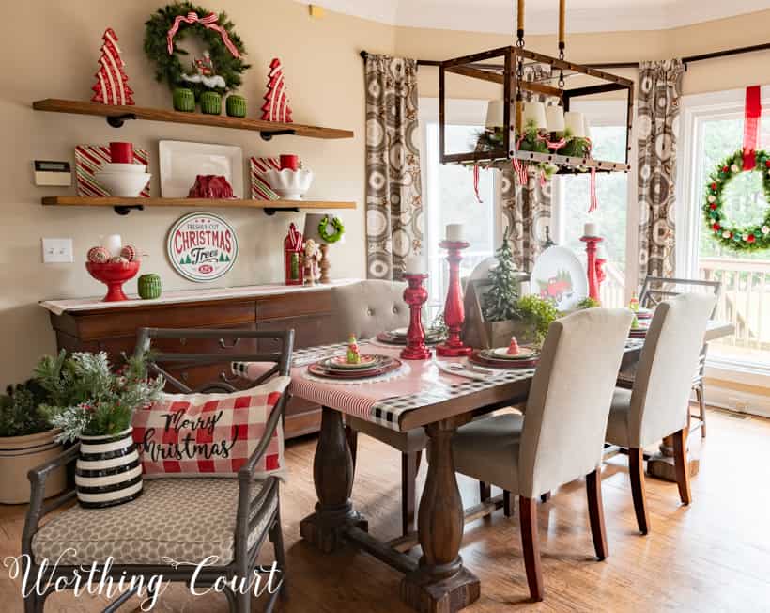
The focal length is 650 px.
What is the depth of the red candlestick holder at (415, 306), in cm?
251.4
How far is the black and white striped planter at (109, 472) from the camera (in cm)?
172.1
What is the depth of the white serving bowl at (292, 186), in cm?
388.3
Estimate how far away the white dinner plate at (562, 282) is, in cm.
306.8
